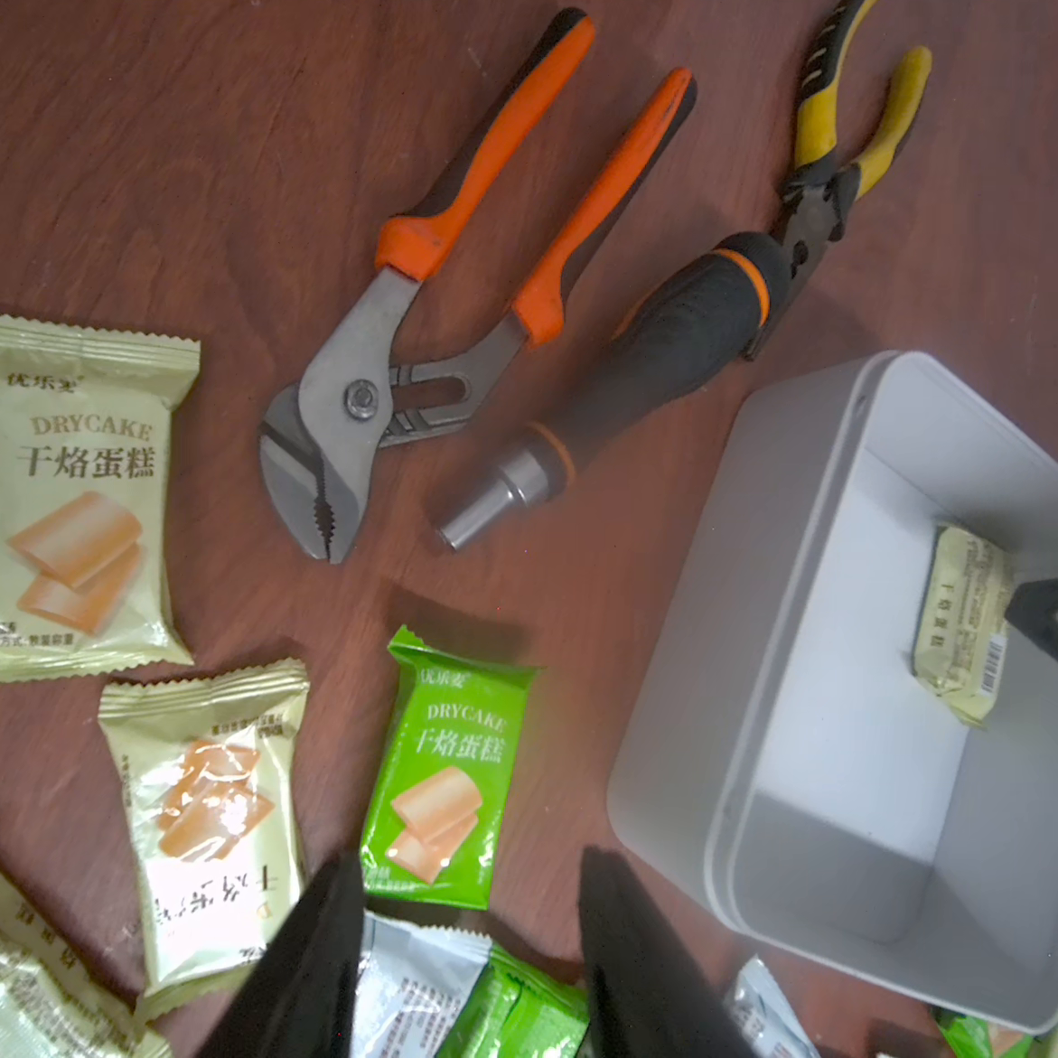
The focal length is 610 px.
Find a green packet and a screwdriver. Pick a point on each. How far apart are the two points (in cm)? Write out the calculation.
Green packet: at (438, 803), depth ≈ 18.5 cm
Screwdriver: at (703, 314), depth ≈ 20.1 cm
Difference in the image plane ≈ 16.9 cm
Depth difference = 20.1 - 18.5 = 1.6 cm
Total distance = √(difference in the image plane² + depth difference²) = √(16.9² + 1.6²) = 17.0 cm
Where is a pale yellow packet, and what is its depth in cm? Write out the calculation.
Pixel: (77, 393)
Edge pixels: (71, 675), (76, 327)
Size in pixels = √((76 - 71)² + (675 - 327)²) = 348 px
Physical size ≈ 8.4 cm
Distance = focal length · physical size / size in pixels = 610 · 8.4 / 348 = 14.7 cm
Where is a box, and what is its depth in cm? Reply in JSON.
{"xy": [884, 837], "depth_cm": 26.9}
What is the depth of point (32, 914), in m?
0.158
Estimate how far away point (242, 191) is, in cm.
18.0
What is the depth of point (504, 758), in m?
0.192
